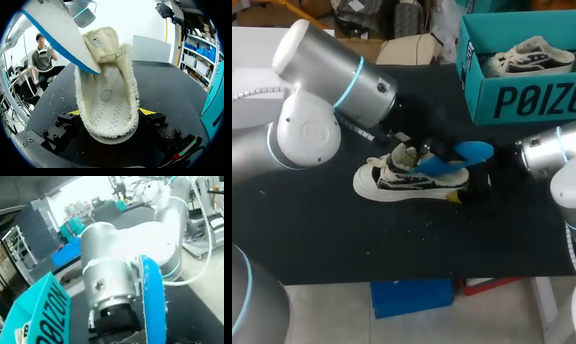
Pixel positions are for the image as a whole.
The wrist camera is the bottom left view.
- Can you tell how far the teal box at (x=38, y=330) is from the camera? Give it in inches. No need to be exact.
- 12 in
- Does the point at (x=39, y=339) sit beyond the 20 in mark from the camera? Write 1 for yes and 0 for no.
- 0
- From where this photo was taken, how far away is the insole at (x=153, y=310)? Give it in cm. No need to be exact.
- 8 cm
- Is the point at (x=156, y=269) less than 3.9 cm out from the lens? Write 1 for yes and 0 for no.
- 0
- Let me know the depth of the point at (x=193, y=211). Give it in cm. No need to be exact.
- 188 cm
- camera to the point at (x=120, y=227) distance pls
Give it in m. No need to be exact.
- 1.34 m
